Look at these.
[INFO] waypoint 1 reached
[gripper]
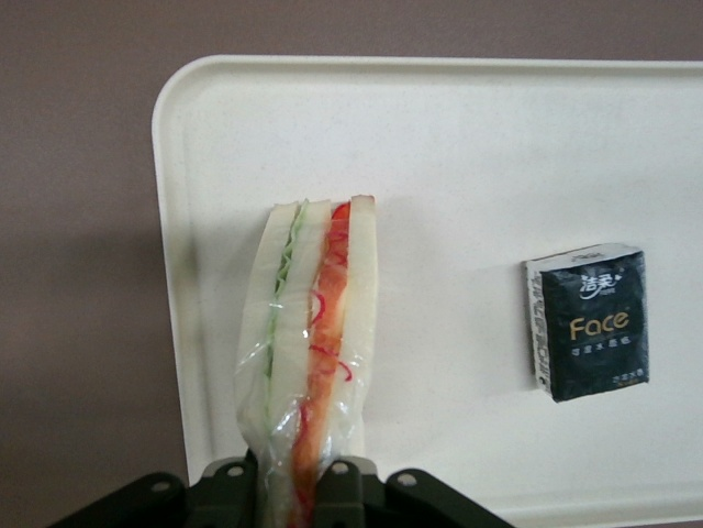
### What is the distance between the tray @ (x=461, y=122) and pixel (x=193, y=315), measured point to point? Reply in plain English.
That's roughly 0.172 metres.

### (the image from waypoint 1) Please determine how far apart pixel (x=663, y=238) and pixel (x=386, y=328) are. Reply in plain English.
About 0.167 metres apart.

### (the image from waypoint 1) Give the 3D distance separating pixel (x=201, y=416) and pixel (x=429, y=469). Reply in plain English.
Best guess: 0.136 metres.

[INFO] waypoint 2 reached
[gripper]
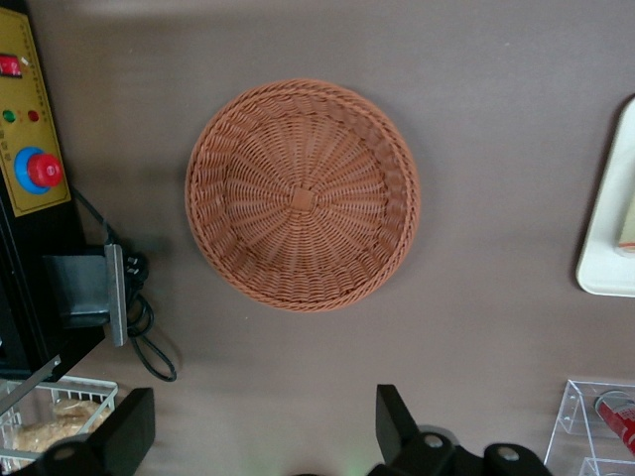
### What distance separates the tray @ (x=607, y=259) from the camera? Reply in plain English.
Estimated at 0.518 metres.

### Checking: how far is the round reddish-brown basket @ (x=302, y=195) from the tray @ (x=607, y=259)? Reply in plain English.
Roughly 0.423 metres.

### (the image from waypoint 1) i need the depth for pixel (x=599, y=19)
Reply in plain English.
It's 0.218 metres away.

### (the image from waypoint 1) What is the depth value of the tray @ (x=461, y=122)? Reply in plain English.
It's about 0.220 metres away.

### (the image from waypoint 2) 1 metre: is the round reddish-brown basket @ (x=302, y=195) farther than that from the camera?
No.

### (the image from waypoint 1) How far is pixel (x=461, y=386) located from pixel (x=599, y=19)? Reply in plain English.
Approximately 0.208 metres.

